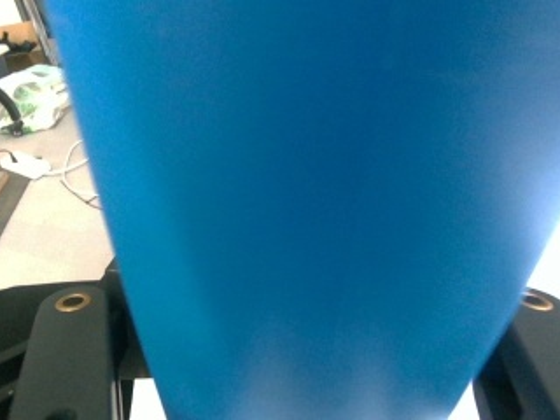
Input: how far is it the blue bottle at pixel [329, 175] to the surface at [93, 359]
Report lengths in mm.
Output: Approx. 50 millimetres
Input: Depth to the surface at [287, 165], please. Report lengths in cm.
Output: Approx. 4 centimetres
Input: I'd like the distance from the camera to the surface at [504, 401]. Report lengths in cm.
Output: Approx. 8 centimetres
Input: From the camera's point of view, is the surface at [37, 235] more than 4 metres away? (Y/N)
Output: N
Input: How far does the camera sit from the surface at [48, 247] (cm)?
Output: Approx. 164 centimetres
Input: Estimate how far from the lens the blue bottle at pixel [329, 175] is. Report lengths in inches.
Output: Approx. 2 inches
